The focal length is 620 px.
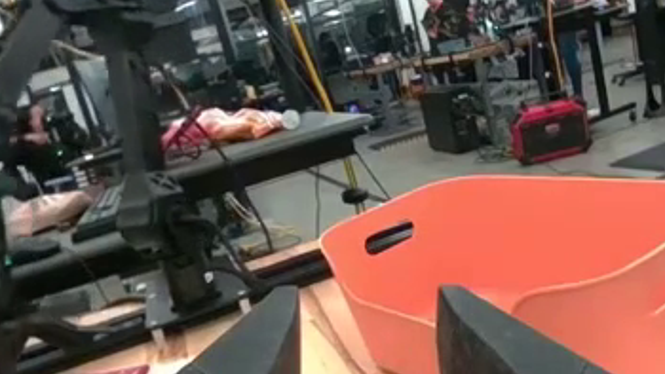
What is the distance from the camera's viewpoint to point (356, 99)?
5.246 metres

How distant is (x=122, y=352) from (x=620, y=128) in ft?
14.278

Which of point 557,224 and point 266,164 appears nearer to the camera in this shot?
point 557,224

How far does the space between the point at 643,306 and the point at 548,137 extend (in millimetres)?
3767

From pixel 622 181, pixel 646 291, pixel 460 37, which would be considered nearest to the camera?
pixel 646 291

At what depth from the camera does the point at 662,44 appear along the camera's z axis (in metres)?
4.417

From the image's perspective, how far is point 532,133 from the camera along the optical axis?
3.897 metres

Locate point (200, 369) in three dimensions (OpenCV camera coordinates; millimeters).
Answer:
(-16, 22, 72)

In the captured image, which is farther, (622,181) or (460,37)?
(460,37)

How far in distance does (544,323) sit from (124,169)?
508 millimetres

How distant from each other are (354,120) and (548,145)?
3.114m

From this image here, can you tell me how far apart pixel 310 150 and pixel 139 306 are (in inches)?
17.34

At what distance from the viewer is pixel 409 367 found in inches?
18.82

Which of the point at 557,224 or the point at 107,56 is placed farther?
the point at 107,56

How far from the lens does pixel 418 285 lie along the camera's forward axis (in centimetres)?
60.2

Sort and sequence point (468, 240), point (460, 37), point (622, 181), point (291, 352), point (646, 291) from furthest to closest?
point (460, 37), point (468, 240), point (622, 181), point (646, 291), point (291, 352)

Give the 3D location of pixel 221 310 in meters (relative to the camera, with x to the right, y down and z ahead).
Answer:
(-0.130, 0.145, 0.716)

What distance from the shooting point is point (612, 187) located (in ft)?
1.635

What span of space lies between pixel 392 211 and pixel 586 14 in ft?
13.270

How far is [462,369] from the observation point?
3.60 inches

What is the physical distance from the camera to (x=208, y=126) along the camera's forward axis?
4.067 feet

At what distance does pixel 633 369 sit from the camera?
36.5cm

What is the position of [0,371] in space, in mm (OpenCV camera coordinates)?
(-299, 166, 540)
